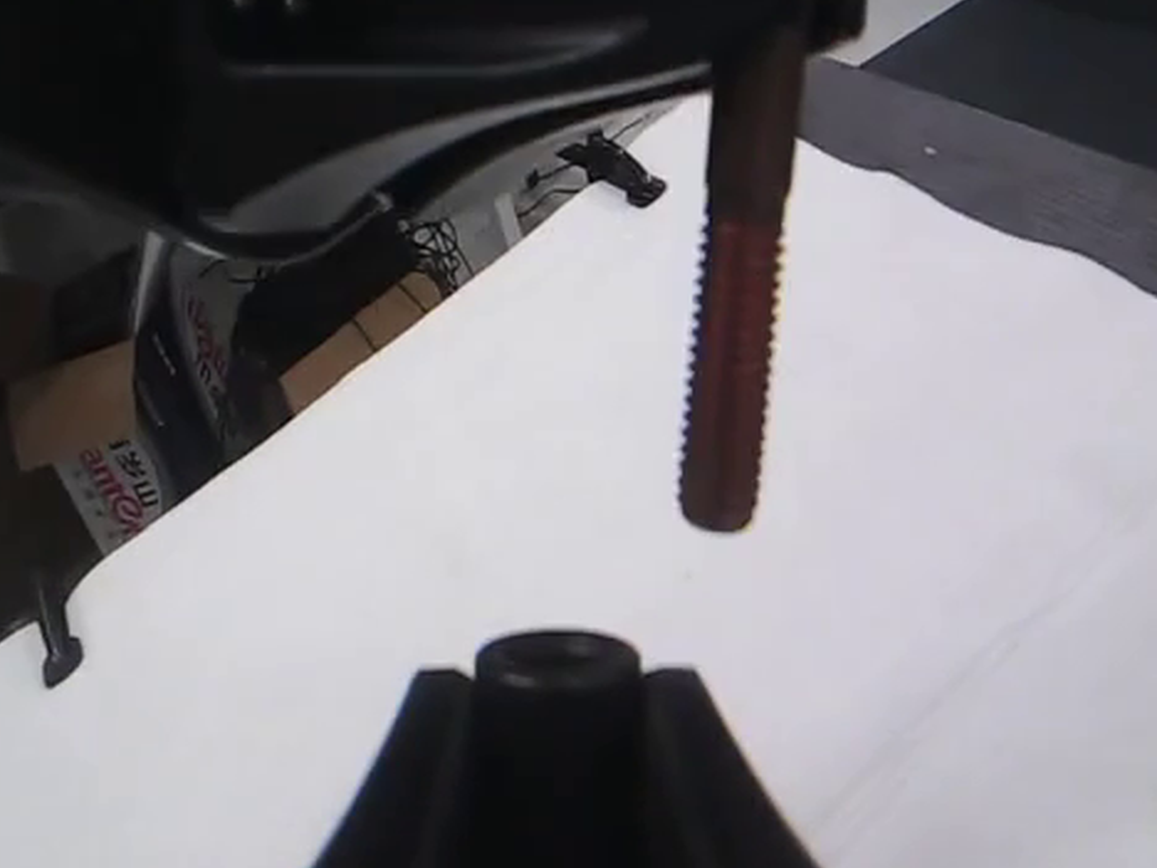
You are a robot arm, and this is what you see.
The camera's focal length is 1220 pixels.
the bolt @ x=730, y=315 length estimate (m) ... 0.042
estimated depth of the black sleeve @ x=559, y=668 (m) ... 0.102
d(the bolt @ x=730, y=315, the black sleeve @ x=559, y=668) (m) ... 0.033
